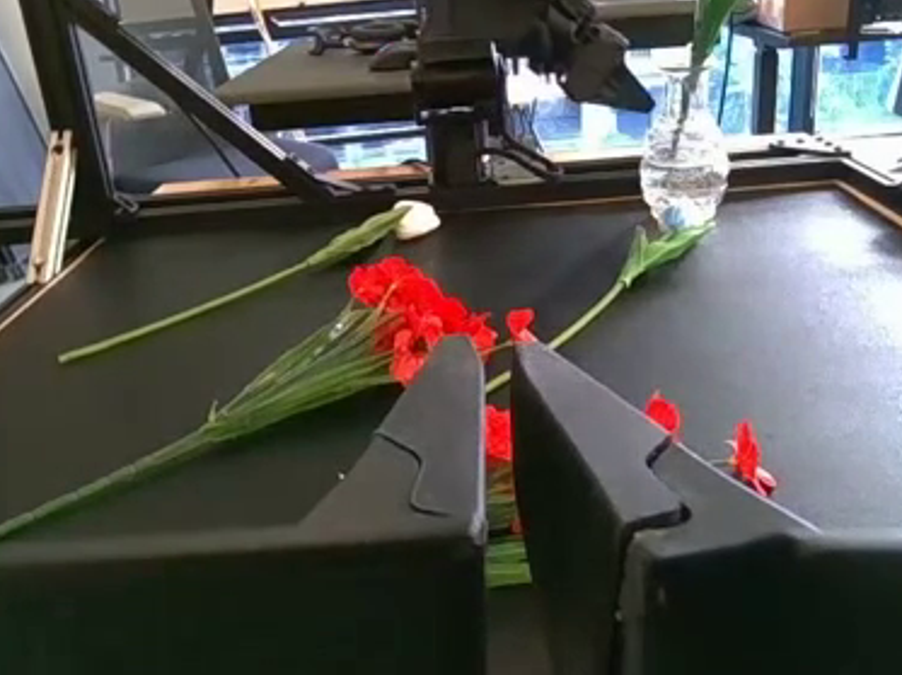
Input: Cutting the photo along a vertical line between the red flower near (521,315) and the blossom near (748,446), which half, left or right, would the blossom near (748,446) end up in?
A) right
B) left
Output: A
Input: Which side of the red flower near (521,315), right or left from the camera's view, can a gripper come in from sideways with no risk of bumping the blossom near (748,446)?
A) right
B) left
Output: B
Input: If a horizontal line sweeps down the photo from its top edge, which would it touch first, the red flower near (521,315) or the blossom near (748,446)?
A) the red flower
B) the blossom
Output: A
